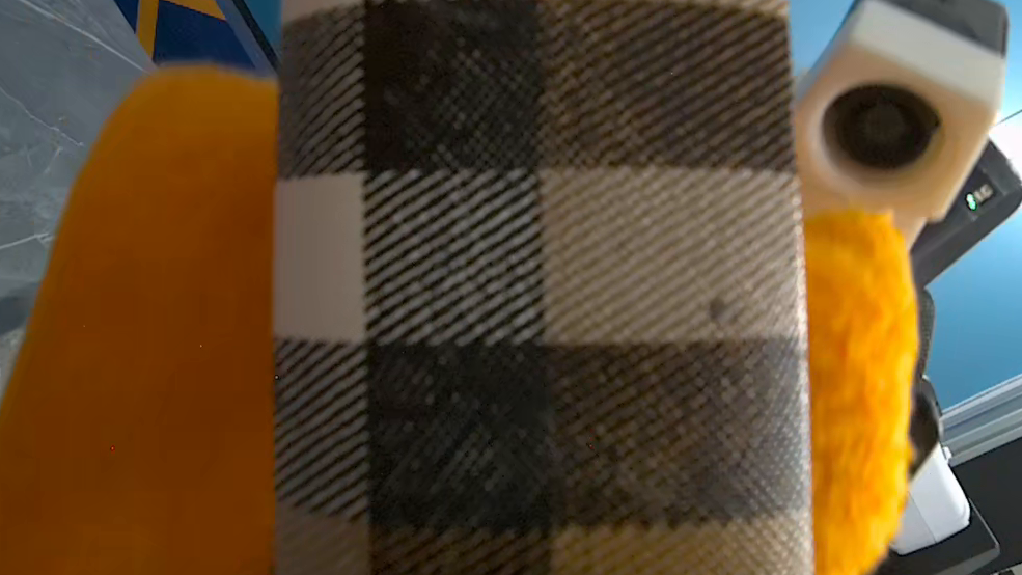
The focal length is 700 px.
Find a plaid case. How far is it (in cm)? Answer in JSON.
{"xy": [548, 547], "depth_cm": 6.4}
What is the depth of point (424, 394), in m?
0.066
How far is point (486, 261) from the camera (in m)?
0.066
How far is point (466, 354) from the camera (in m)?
0.066
